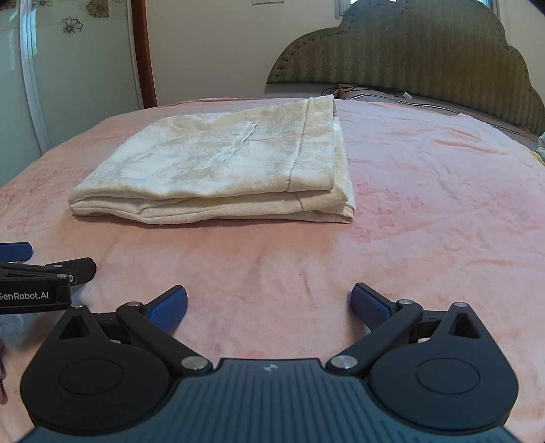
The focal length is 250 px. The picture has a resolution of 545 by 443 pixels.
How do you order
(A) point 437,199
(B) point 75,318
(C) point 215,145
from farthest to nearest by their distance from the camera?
(C) point 215,145 → (A) point 437,199 → (B) point 75,318

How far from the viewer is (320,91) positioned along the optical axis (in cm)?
127.6

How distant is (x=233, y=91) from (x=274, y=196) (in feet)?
4.69

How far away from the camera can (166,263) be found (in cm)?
17.2

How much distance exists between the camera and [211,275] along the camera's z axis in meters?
0.16

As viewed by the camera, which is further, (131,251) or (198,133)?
(198,133)

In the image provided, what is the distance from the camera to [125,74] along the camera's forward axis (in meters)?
1.13

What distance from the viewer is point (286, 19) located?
1.05 m

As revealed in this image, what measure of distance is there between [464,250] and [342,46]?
4.532 feet

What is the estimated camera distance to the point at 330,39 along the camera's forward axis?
106.5cm

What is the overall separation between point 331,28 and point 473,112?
3.413 feet

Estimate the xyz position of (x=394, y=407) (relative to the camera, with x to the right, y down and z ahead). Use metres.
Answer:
(0.026, 0.037, 0.038)

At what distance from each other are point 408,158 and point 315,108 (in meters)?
0.15

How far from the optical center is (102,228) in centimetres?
20.8

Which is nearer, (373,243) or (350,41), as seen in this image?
(373,243)

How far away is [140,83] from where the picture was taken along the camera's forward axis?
4.238 feet

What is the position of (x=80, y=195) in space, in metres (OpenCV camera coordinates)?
(-0.196, -0.035, 0.205)

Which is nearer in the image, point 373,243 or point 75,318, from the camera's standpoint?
point 75,318

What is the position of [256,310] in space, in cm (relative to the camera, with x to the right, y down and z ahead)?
(-0.8, 4.7, 14.0)

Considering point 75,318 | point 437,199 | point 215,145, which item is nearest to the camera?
point 75,318

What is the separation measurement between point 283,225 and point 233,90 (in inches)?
56.70

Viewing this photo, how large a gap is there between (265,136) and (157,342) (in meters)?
0.25

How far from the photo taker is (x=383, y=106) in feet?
1.92
